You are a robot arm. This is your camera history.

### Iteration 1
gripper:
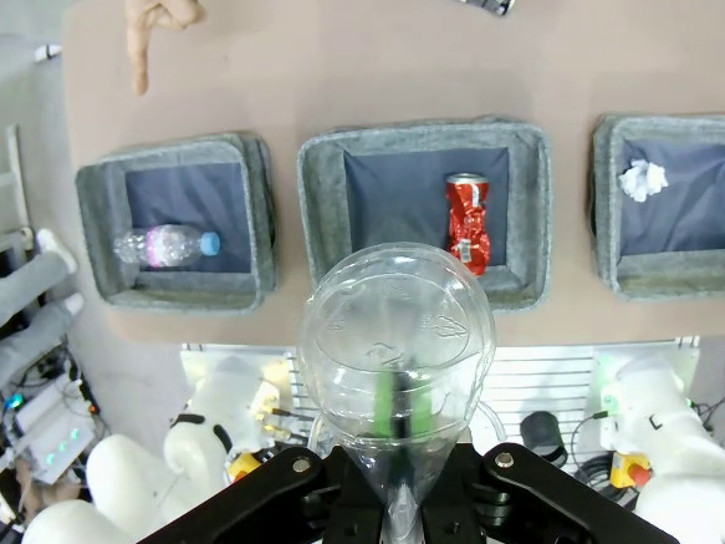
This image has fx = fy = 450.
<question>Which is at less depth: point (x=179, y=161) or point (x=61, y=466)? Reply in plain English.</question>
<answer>point (x=179, y=161)</answer>
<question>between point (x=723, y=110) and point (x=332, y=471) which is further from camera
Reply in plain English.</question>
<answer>Point (x=723, y=110), it's more distant.</answer>
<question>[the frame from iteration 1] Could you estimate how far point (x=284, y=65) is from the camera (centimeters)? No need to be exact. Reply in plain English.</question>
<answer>That's 54 cm.</answer>

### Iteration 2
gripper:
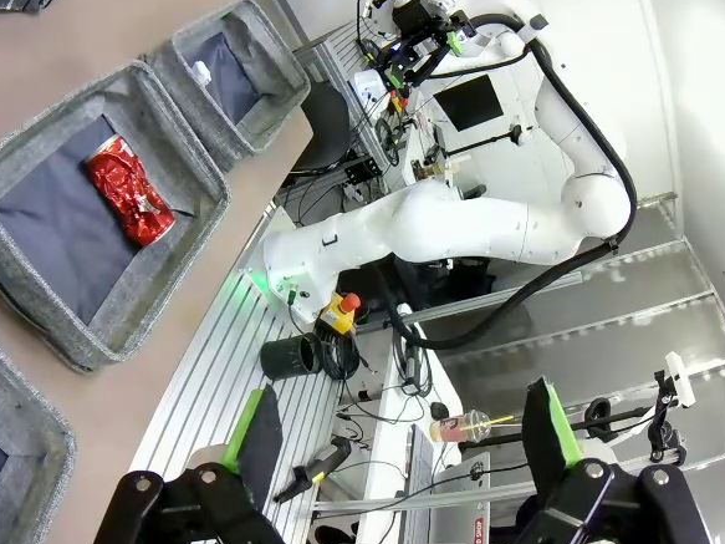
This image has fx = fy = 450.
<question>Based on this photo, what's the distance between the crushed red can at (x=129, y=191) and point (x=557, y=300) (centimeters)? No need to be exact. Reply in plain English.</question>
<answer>Just about 323 cm.</answer>
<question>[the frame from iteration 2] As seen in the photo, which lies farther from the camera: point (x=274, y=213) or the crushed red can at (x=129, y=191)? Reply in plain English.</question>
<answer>Point (x=274, y=213) is more distant.</answer>
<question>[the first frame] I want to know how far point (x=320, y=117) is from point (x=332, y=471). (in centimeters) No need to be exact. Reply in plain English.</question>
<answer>Around 52 cm.</answer>
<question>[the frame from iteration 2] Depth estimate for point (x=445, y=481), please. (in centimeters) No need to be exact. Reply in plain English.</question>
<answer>That's 110 cm.</answer>
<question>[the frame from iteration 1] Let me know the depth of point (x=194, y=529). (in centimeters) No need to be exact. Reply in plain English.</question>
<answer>Looks like 8 cm.</answer>
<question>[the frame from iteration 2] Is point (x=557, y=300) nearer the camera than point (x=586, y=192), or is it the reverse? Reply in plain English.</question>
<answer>Point (x=586, y=192), it seems.</answer>
